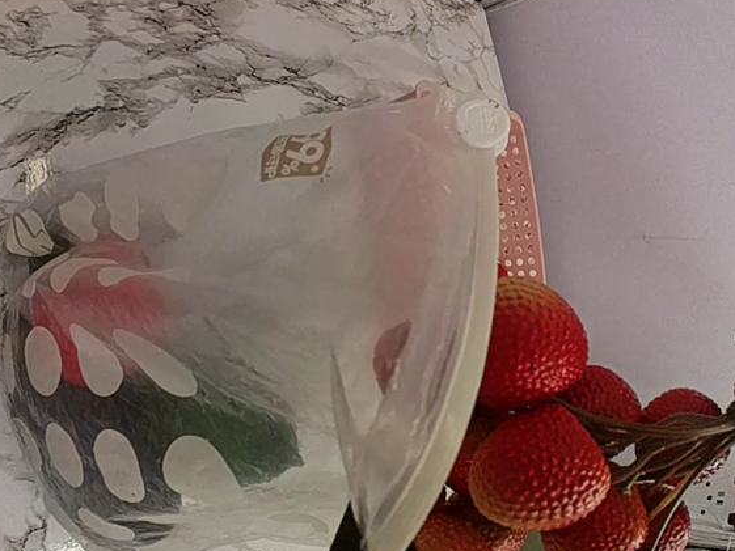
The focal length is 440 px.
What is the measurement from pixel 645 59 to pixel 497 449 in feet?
2.225

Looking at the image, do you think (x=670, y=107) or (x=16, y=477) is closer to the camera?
(x=16, y=477)

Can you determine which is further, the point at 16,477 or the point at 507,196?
the point at 507,196

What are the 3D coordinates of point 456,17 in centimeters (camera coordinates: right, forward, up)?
(13.1, 56.9, 38.1)

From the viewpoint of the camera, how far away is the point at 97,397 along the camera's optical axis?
94 mm

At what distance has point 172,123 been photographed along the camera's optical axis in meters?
0.281

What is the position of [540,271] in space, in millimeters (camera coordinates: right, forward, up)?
(207, 502, 5)

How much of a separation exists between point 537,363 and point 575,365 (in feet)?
0.050

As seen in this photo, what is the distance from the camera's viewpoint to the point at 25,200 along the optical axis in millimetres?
210

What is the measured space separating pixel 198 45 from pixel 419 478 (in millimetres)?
343

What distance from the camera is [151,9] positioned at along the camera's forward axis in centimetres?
26.5

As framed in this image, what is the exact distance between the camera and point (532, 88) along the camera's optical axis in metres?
0.659

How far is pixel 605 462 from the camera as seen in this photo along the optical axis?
0.324 feet

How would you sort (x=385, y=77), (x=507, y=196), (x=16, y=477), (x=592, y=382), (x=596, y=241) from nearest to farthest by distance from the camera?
(x=592, y=382)
(x=16, y=477)
(x=385, y=77)
(x=507, y=196)
(x=596, y=241)

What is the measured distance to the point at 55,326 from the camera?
10.3 cm

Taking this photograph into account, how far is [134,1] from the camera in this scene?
25.5 centimetres

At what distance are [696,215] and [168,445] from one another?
69.7cm

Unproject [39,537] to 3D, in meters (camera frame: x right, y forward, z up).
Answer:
(-0.207, 0.191, -0.163)

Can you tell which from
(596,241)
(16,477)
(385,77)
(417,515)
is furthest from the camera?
(596,241)

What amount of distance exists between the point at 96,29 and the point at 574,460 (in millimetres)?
355

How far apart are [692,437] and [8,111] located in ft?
1.194

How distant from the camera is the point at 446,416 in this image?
5.8 cm

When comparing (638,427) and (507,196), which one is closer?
(638,427)
